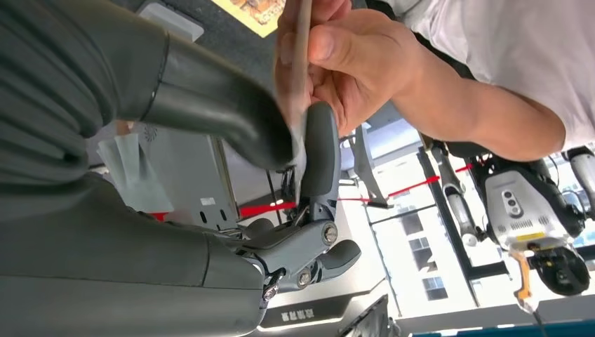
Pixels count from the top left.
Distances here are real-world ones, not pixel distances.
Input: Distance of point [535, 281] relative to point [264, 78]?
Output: Straight line: 1.9 m.
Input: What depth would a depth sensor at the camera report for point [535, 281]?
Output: Point [535, 281] sits about 1.4 m away.
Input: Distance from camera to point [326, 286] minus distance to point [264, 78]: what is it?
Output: Roughly 3.0 m farther from the camera.
